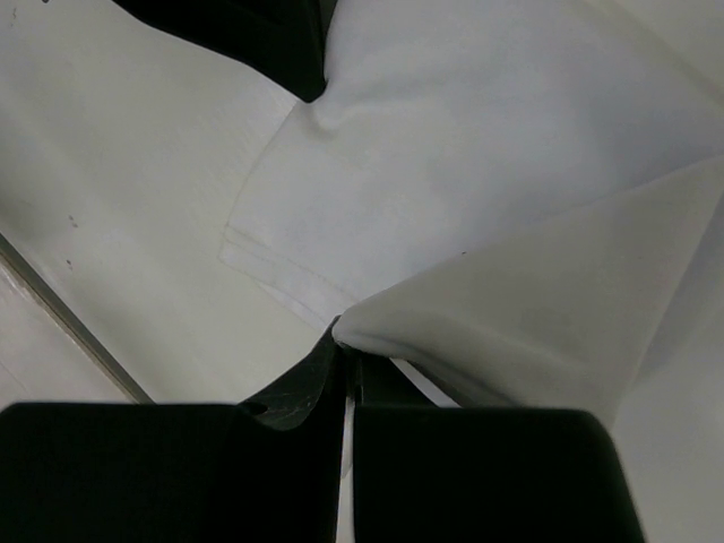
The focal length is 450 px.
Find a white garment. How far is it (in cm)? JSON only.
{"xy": [471, 119], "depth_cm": 17.0}
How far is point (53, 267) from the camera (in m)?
0.332
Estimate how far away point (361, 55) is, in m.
0.175
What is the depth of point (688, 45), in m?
0.140
